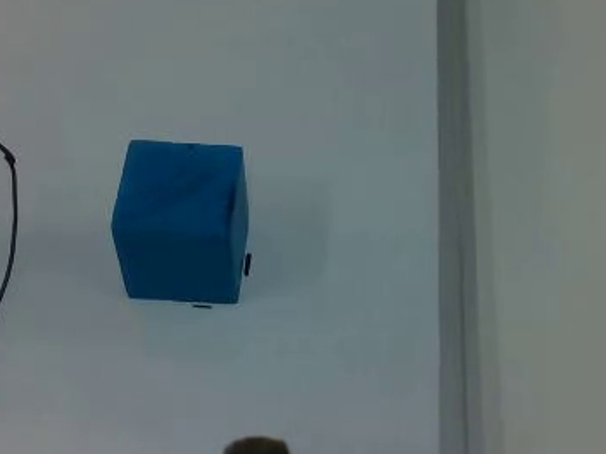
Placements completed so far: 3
How far are the blue cube at pixel (x=182, y=220) and the spot at pixel (x=166, y=81) from each other? (in cm) Answer: 15.0
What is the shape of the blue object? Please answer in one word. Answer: Cube
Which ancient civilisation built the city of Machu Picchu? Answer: The Inca civilisation
What is the depth value of the blue cube at pixel (x=182, y=220)? (in cm) Answer: 42.8
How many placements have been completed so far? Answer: 3 placements
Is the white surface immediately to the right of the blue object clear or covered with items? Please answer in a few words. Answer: Mostly clear
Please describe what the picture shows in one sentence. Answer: The picture shows a blue cube resting on a pale surface with small black marks beside it, a thin dark cord at the left edge, and a grey strip running along the right side.
